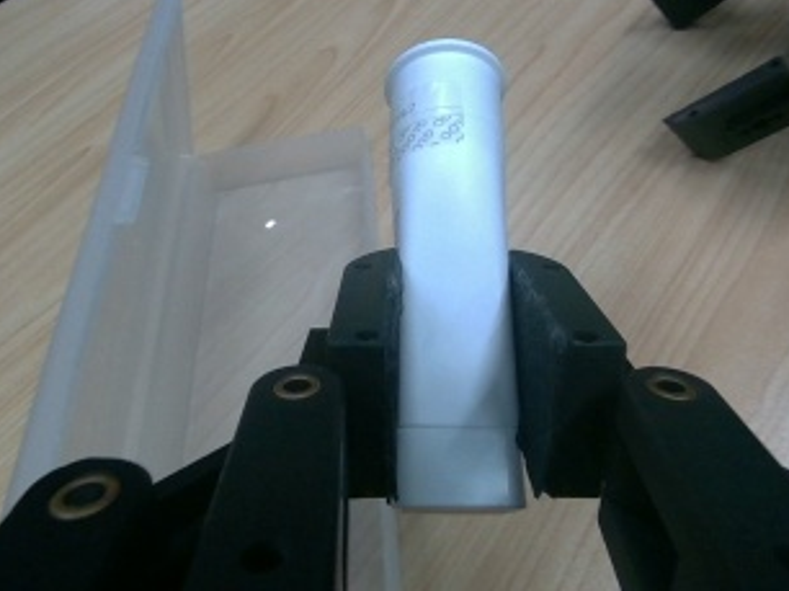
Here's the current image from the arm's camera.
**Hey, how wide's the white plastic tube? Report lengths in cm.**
1.8 cm

